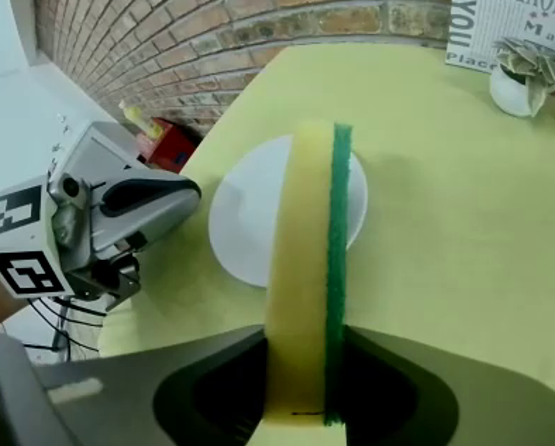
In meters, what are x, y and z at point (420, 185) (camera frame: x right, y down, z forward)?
(0.117, -0.032, 0.151)

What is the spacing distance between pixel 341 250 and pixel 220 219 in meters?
0.15

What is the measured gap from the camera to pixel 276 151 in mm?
221

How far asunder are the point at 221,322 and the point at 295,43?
0.46 meters

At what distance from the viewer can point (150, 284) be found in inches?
9.49

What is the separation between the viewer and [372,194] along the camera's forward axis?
0.17m

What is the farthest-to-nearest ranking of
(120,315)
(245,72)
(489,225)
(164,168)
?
(164,168), (245,72), (120,315), (489,225)

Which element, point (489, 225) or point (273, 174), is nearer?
point (489, 225)

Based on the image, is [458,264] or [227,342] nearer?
[227,342]

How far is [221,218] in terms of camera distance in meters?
0.21

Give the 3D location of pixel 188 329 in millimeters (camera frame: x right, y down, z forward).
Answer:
(-90, 103, 195)

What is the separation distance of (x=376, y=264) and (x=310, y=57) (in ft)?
1.12

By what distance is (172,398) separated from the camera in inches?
1.75

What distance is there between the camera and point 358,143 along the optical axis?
0.631 ft

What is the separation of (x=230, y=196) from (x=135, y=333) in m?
0.20

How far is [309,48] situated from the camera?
0.31m

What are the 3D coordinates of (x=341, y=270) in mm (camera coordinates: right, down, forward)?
(29, 22, 92)

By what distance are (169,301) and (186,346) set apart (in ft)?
0.58

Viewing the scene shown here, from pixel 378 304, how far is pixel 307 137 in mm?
121

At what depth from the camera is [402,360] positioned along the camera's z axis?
0.176 feet

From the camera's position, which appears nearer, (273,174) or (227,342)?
(227,342)

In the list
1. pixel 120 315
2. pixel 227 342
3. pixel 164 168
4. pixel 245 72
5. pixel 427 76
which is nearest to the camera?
pixel 227 342

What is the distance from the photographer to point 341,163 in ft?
0.35
